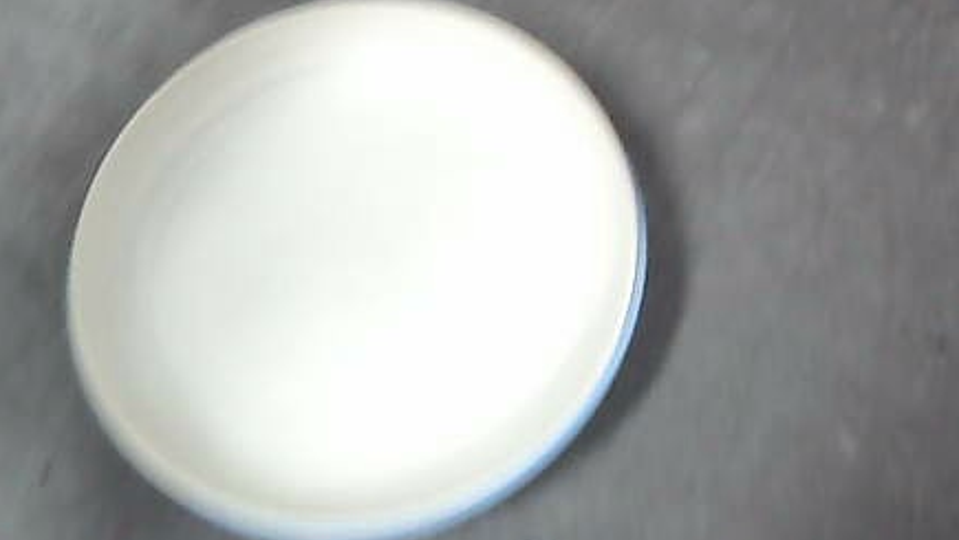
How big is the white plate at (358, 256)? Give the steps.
Actual span ≈ 20.3 cm
Opposite edges: (110, 435), (598, 110)
Span in the image = √((598 - 110)² + (435 - 110)²) = 586 px
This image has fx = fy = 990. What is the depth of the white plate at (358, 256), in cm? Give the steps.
Distance from the camera = focal length × actual span / span in the image = 990 × 20.3 / 586 = 34.3 cm
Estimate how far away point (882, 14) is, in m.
0.350
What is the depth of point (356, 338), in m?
0.359
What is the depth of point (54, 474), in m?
0.386
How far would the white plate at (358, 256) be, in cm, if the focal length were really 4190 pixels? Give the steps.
Distance from the camera = focal length × actual span / span in the image = 4190 × 20.3 / 586 = 145.1 cm
